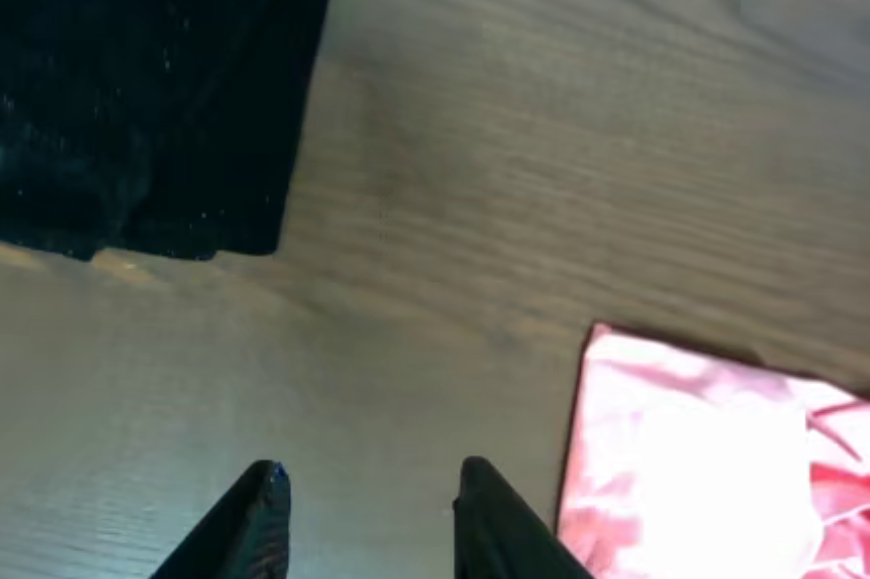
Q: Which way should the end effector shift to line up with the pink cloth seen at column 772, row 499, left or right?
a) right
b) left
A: a
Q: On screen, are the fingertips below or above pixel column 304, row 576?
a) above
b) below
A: a
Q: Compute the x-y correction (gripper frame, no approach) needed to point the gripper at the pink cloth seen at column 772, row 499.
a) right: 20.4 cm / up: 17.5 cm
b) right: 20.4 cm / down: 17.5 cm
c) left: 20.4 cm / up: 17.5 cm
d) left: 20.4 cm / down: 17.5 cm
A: b
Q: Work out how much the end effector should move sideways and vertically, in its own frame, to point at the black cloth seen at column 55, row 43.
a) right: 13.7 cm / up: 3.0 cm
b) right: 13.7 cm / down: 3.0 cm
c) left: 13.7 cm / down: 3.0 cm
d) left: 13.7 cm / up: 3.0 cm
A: d
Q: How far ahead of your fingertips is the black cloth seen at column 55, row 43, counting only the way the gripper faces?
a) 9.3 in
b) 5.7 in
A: a
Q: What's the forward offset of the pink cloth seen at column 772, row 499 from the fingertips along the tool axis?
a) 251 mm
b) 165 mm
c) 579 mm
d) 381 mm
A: b
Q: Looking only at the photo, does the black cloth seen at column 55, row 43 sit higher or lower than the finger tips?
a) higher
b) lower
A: a
